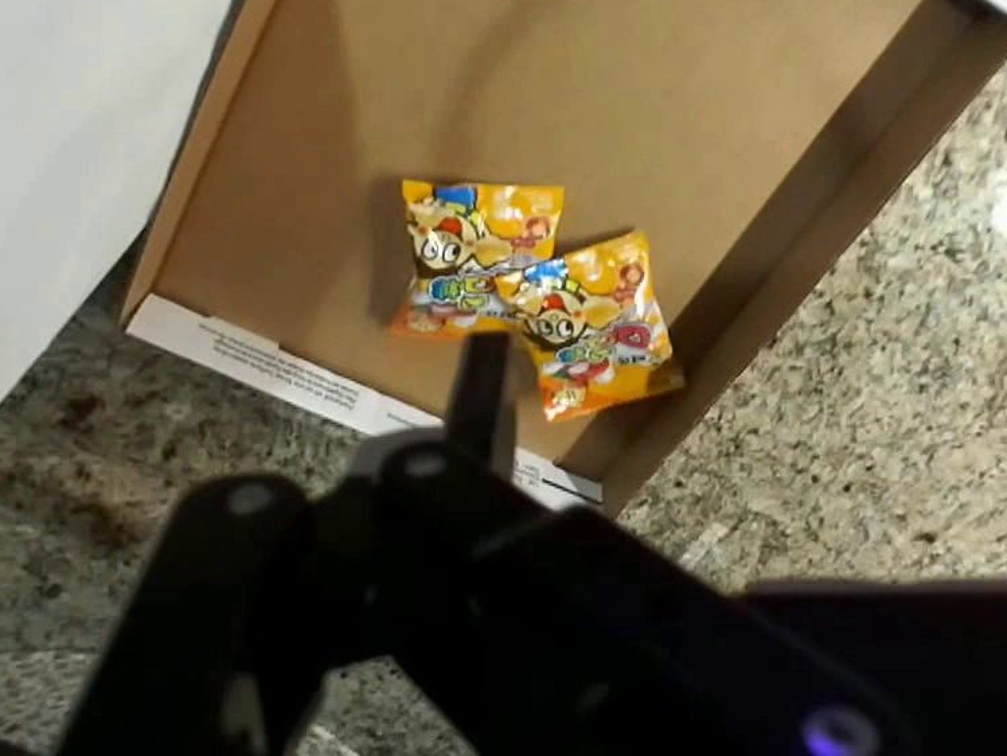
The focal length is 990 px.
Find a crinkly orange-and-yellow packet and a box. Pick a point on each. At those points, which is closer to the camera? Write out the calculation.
Crinkly orange-and-yellow packet: pixel (581, 296), depth ≈ 58.4 cm
Box: pixel (588, 0), depth ≈ 49.7 cm
Comparison: 49.7 < 58.4
Closer to the camera: box
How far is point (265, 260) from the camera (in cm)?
57.4
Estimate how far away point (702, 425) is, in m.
0.64
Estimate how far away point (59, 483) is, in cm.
63.8
